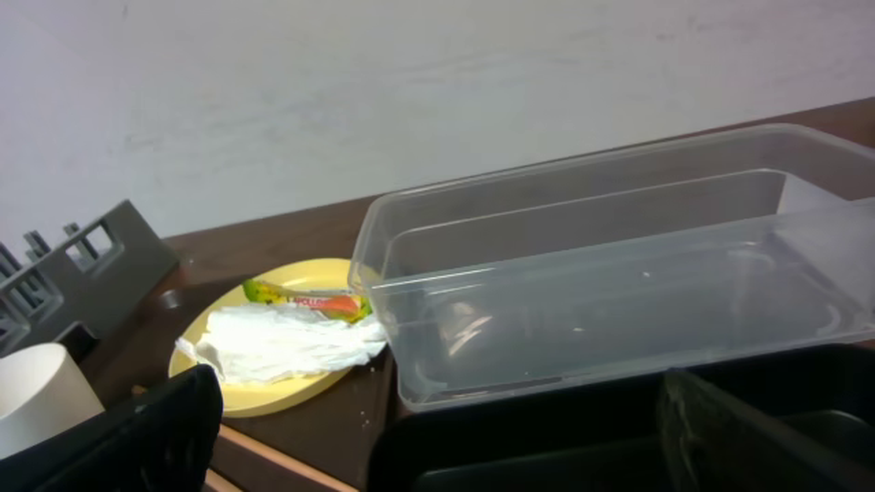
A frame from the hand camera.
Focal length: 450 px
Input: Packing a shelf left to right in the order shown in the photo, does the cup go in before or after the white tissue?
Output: before
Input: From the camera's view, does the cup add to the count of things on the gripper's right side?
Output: no
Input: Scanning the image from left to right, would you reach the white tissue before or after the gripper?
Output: before
